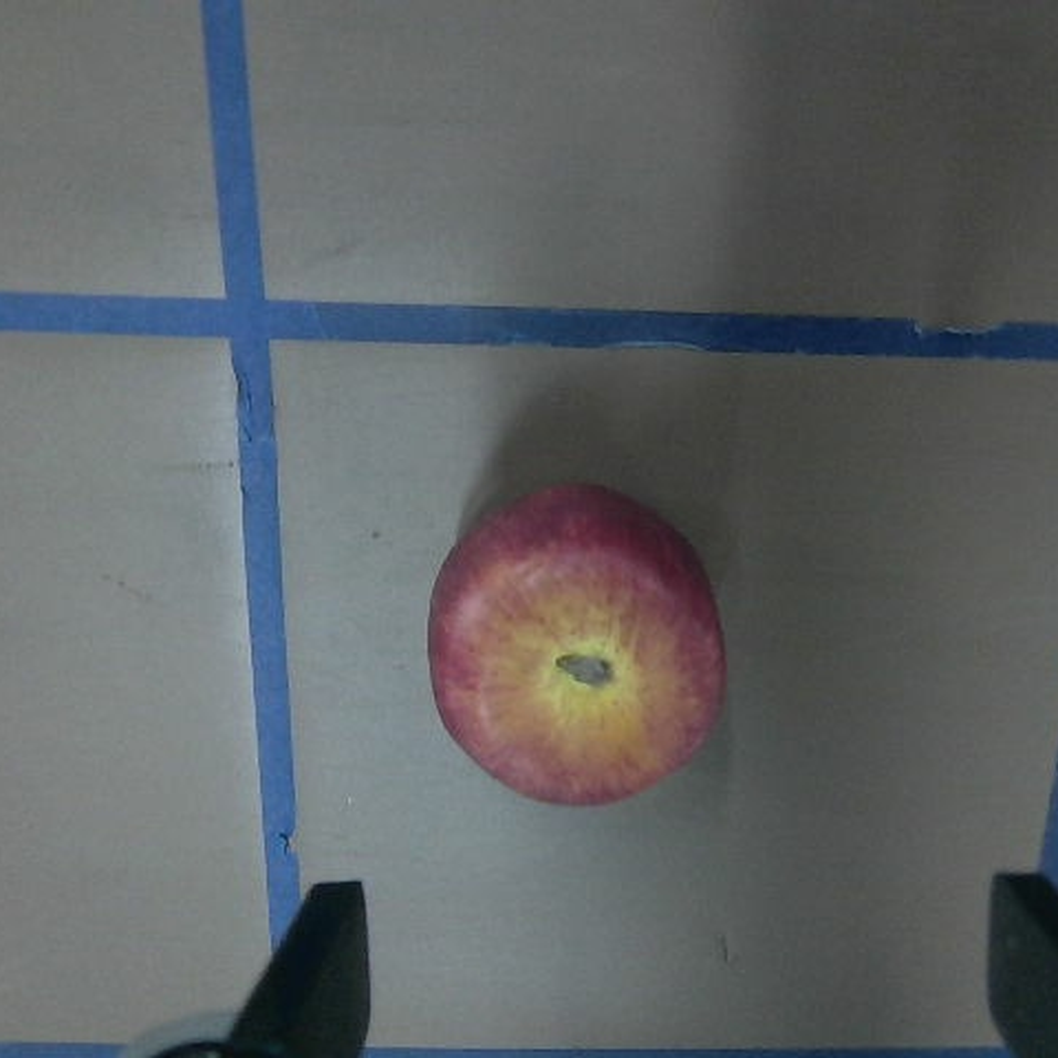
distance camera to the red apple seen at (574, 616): 23 centimetres
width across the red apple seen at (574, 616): 7 centimetres
